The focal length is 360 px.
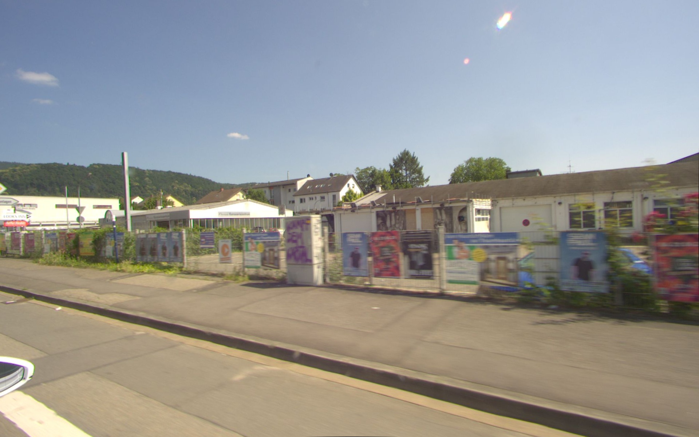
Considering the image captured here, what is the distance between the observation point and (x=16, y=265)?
44.2ft

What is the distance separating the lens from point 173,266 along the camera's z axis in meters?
10.6

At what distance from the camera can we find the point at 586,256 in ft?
17.0

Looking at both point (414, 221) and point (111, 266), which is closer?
point (111, 266)

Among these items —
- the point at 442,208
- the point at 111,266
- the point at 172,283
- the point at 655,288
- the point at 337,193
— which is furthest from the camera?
the point at 337,193

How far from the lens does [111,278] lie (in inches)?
378

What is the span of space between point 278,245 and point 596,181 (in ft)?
105

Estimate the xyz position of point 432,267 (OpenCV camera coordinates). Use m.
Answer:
(1.47, 0.72, 6.36)

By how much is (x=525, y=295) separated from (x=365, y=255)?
3142 millimetres

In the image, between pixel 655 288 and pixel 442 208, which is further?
pixel 442 208

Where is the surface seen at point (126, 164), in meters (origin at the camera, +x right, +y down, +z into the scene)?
(-15.08, -3.95, 24.13)

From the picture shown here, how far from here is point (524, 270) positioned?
6041 millimetres

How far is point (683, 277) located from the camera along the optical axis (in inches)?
182

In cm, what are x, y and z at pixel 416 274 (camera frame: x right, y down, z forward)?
(122, 86, 653)

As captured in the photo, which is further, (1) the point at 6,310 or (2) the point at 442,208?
(2) the point at 442,208

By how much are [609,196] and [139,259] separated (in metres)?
30.3

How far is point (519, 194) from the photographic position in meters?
30.7

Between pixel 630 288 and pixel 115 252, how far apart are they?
13.9 m

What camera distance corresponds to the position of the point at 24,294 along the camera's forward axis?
8.44 meters

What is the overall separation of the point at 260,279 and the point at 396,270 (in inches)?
138

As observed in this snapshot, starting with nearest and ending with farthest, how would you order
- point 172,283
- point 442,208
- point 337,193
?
point 172,283 → point 442,208 → point 337,193

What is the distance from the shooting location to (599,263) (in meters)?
5.13

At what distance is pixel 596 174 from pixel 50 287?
3899 cm
